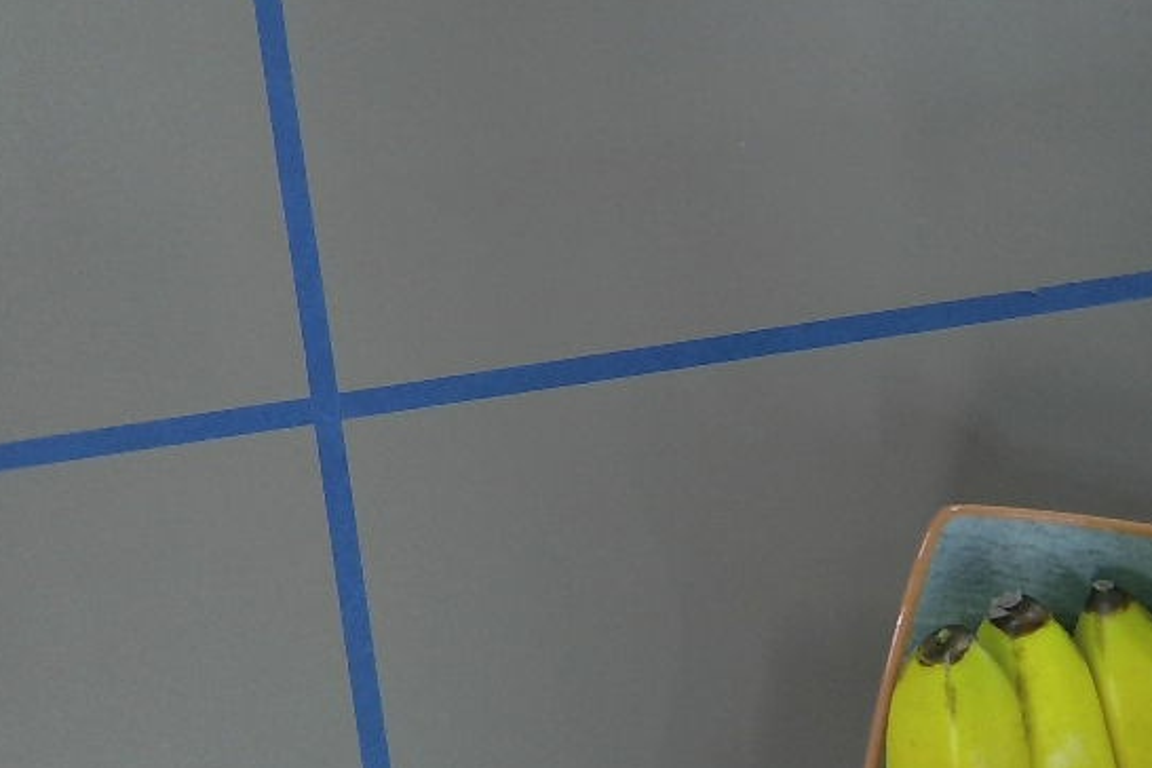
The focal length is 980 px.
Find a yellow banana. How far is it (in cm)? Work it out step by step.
Location: (956, 758)
Endpoints: (887, 746), (1022, 733)
Span in the image = √((1022 - 887)² + (746 - 733)²) = 136 px
True span ≈ 3.8 cm
Distance = focal length · true span / span in the image = 980 · 3.8 / 136 = 27.4 cm
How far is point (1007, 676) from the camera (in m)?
0.295
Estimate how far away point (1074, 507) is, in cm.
37.2
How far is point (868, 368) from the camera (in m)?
0.370
